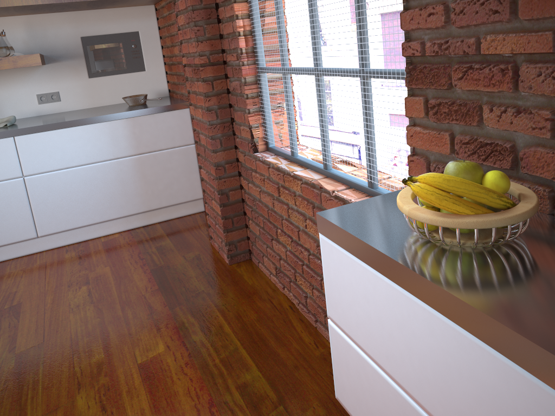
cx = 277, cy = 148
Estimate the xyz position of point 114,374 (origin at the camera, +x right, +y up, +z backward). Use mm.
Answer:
(-660, -919, -1933)

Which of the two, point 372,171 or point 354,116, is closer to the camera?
point 372,171

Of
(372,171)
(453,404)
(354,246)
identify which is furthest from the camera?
(372,171)

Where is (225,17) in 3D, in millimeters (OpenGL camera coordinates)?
(-261, 661, -2405)

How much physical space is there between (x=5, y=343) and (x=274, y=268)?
1.32 meters

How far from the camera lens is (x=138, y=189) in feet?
11.4

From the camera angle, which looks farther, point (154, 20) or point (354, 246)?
point (154, 20)

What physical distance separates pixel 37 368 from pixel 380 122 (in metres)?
5.23

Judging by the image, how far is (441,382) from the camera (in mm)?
742

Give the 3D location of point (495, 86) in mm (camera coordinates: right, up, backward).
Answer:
(439, 124, -962)

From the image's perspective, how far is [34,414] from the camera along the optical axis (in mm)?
1762

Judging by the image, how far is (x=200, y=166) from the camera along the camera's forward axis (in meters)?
2.99

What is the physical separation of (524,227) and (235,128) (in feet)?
6.35

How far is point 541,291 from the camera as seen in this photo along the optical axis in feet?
2.15

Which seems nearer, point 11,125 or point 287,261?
point 287,261

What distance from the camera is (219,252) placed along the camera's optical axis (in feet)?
9.62

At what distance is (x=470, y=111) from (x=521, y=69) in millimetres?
162

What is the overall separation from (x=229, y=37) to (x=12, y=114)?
2.23 meters

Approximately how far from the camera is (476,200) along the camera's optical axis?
2.57 feet

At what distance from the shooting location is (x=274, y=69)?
7.13 feet

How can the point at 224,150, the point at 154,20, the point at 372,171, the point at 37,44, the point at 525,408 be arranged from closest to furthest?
the point at 525,408 < the point at 372,171 < the point at 224,150 < the point at 37,44 < the point at 154,20

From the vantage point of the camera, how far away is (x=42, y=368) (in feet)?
6.66

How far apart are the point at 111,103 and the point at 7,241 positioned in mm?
1344
